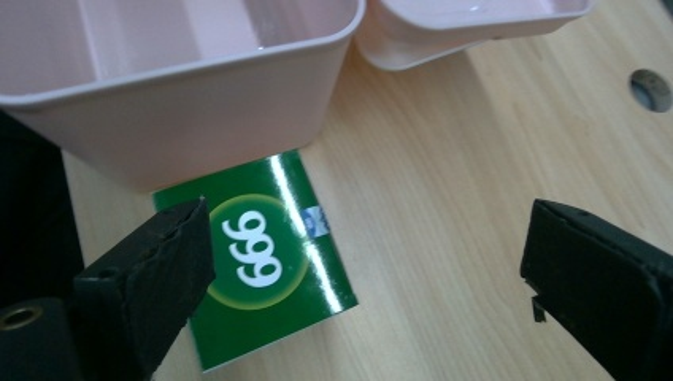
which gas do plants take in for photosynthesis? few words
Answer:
Carbon dioxide
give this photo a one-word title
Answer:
Tabletop
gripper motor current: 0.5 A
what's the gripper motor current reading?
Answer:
The gripper motor current is 0.5 A.
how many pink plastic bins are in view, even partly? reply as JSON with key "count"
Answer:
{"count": 2}
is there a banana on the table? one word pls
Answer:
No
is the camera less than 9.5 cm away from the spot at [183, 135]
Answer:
no
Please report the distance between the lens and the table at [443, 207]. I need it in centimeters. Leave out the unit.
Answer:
27.1
